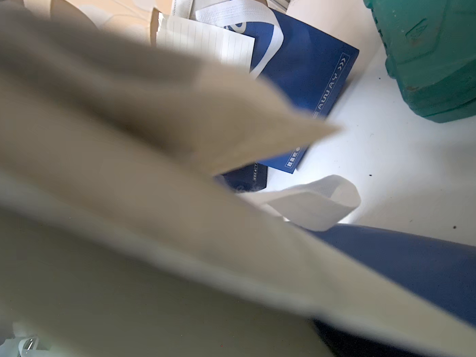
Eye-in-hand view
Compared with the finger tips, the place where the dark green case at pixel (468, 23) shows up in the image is higher.
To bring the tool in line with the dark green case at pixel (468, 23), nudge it right.
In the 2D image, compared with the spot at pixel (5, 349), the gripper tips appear higher.
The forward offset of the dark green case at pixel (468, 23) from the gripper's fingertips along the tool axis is 0.132 meters.
